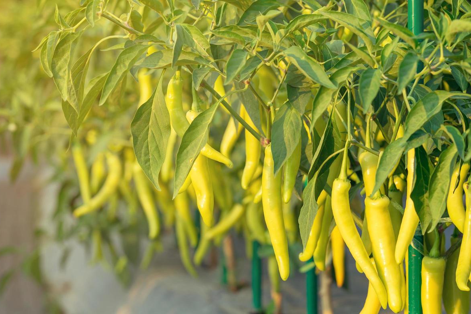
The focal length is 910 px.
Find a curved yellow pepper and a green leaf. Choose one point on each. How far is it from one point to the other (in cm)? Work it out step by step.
Curved yellow pepper: pixel (275, 214), depth ≈ 76.6 cm
Green leaf: pixel (151, 134), depth ≈ 74.1 cm
Difference across the image ≈ 12.1 cm
Depth difference = 76.6 - 74.1 = 2.5 cm
Total distance = sqrt(difference across the image^2 + depth difference^2) = sqrt(12.1^2 + 2.5^2) = 12.4 cm
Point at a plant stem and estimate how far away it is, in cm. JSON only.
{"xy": [232, 111], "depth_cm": 73.9}
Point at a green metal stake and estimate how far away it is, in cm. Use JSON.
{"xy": [312, 310], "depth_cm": 114.0}
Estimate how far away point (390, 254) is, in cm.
71.7
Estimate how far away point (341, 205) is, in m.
0.717
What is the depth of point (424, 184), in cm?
68.9
